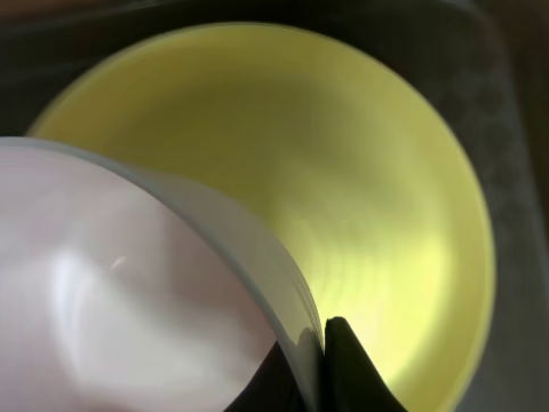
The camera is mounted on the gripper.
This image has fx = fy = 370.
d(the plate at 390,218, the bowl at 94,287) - 0.11 m
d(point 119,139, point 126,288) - 0.06 m
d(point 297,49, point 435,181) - 0.08 m
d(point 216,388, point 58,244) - 0.07 m
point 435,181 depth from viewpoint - 0.14 m
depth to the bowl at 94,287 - 0.13 m
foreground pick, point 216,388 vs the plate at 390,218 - point 216,388
